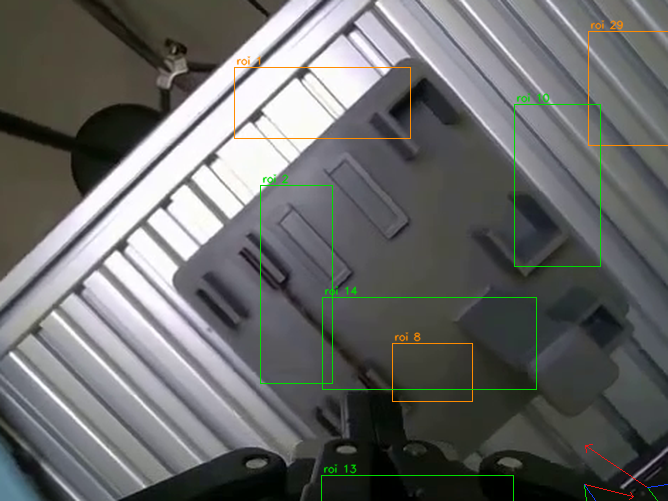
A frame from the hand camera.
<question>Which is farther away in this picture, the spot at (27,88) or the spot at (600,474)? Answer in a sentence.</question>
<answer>The spot at (27,88) is the more distant one.</answer>
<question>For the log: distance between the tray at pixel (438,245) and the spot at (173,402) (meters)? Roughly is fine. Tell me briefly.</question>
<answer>roughly 0.20m</answer>
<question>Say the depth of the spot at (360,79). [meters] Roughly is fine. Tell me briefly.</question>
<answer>Roughly 0.35m from the viewpoint.</answer>
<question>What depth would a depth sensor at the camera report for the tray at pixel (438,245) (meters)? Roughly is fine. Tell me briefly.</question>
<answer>0.35m from the camera.</answer>
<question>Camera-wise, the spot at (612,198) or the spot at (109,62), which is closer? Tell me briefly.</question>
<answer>Should be the spot at (612,198).</answer>
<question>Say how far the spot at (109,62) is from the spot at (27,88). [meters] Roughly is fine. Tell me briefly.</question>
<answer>0.18m or so.</answer>
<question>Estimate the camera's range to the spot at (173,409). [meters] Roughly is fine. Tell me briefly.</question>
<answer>0.36m, roughly.</answer>
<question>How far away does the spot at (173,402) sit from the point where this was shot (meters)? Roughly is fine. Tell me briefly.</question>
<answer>Maybe 0.36m.</answer>
